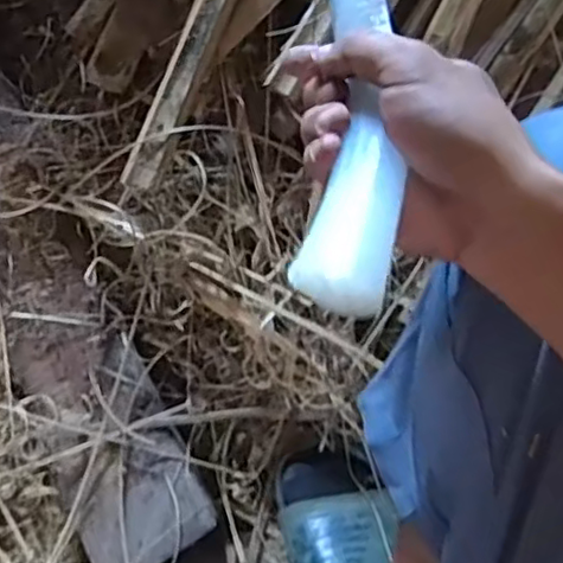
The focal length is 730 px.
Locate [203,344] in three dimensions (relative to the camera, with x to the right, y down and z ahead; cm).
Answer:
(-7.7, 6.0, 74.4)

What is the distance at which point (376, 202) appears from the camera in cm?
30.6

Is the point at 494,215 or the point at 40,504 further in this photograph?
the point at 40,504

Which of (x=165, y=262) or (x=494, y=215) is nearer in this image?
(x=494, y=215)

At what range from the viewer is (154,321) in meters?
0.749

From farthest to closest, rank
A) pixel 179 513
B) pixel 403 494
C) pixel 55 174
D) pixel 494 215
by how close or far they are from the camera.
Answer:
pixel 55 174 → pixel 179 513 → pixel 403 494 → pixel 494 215

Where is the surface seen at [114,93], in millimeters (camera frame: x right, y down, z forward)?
(-185, -209, 796)

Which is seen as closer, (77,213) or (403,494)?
(403,494)

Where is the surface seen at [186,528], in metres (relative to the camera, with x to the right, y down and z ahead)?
(-0.086, 0.222, 0.703)

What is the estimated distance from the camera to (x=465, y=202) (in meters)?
0.304

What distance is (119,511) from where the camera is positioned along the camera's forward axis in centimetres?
71.1

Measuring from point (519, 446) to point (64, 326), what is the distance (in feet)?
1.654

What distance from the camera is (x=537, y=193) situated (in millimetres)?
290

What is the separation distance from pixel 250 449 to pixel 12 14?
0.573 meters

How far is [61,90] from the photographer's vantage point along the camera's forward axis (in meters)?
0.822

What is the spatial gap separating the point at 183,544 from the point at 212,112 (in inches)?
16.74

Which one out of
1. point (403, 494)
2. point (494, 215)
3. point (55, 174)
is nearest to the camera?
point (494, 215)

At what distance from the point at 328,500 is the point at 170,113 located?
0.397 m

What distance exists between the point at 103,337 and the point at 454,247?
50.0 centimetres

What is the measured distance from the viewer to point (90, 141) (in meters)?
0.794

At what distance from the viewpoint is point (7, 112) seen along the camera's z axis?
2.655 feet

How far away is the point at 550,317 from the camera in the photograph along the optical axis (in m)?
0.314

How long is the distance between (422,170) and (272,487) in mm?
511
